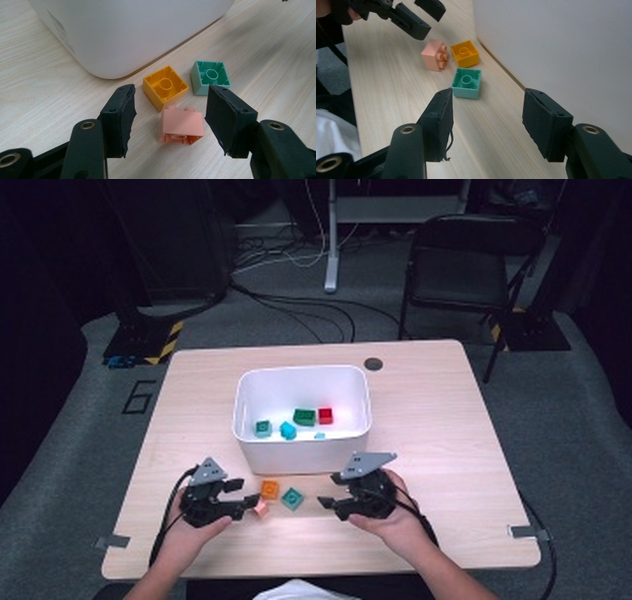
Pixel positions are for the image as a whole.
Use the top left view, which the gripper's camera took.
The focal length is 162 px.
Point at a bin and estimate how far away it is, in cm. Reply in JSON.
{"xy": [130, 33], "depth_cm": 12.4}
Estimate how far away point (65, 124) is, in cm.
14.3
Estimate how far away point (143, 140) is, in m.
0.145
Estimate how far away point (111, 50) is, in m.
0.126
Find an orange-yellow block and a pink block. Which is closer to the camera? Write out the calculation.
Orange-yellow block: at (166, 87), depth ≈ 15.8 cm
Pink block: at (181, 125), depth ≈ 12.4 cm
Depths: 12.4 < 15.8
Closer to the camera: pink block
